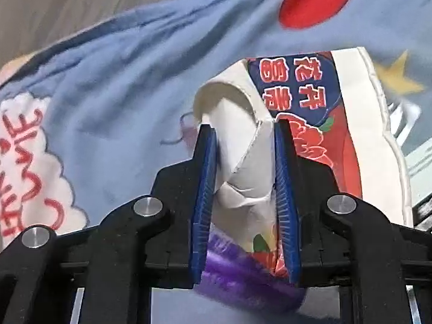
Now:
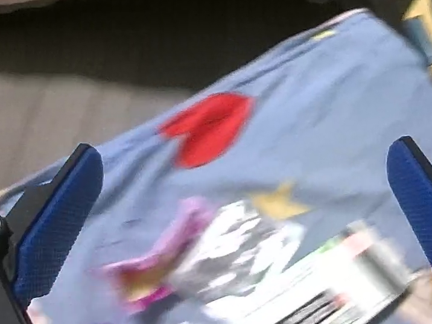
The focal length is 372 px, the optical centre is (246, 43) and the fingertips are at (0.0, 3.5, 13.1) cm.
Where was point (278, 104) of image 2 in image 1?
out of view
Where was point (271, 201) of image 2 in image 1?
[388, 73]
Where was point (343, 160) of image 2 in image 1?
out of view
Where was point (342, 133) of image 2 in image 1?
out of view
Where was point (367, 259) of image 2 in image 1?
out of view
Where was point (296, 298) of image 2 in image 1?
[430, 181]
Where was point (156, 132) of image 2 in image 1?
out of view
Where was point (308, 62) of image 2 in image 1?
out of view
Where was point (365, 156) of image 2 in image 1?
out of view
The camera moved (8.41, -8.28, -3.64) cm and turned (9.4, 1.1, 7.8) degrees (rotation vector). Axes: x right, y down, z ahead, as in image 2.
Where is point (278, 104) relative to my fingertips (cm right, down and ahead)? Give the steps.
In image 1: out of view, so can't triangulate
Depth ≈ 35.5 cm
Right of the camera = (x − centre x) × depth / focal length = (278 − 246) × 35.5 / 372 = 3.1 cm
Down from the camera = (y − centre y) × depth / focal length = (104 − 43) × 35.5 / 372 = 5.8 cm
From the fingertips = (right, down, depth) − fingertips = (3.1, 5.8, 35.5) − (0.0, 3.5, 13.1) = (3.1, 2.3, 22.4) cm
Between the fingers? no
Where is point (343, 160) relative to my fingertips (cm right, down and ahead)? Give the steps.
In image 1: out of view, so can't triangulate
Depth ≈ 30.8 cm
Right of the camera ≈ 8.5 cm
Down from the camera ≈ 10.2 cm
From the fingertips = (right, down, depth) − fingertips = (8.5, 10.2, 30.8) − (0.0, 3.5, 13.1) = (8.5, 6.7, 17.7) cm
Between the fingers? no
